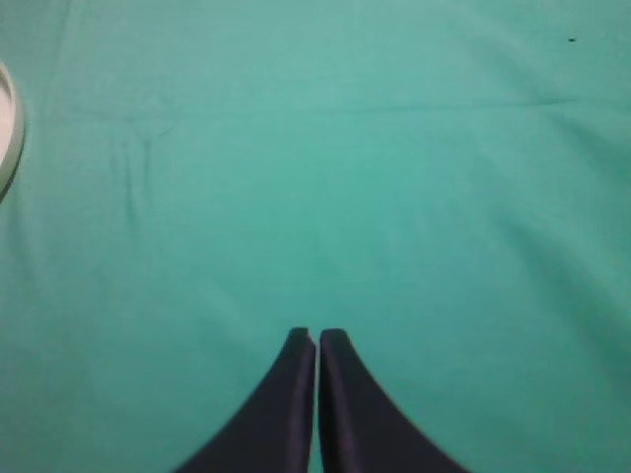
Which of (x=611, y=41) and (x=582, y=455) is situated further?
(x=611, y=41)

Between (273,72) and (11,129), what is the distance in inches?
7.07

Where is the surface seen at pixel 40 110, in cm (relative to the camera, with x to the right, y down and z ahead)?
(-20.3, -7.9, 35.8)

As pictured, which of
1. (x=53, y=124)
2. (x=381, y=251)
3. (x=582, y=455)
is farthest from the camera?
(x=53, y=124)

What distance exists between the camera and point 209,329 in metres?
0.28

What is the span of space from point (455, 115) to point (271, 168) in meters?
0.12

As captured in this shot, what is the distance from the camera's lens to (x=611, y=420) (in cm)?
23.5

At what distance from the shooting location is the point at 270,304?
0.28 meters

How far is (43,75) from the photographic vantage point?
373 mm

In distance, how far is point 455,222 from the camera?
285 mm

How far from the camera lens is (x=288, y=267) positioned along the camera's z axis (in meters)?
0.29

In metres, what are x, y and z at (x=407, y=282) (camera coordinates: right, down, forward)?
(0.051, 0.036, 0.276)

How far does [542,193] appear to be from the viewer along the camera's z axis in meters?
0.28

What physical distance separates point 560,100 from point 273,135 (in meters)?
0.18

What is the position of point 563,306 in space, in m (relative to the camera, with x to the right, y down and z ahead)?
(0.130, 0.047, 0.258)

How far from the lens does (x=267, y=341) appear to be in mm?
269

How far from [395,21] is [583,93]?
0.13 meters

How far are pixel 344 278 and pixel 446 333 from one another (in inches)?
2.48

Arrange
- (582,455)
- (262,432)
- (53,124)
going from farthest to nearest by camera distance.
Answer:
(53,124) → (582,455) → (262,432)

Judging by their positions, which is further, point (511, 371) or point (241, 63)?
point (241, 63)

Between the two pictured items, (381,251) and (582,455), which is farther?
(381,251)

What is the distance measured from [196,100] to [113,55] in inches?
3.38

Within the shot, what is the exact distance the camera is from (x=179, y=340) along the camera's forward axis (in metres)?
0.28
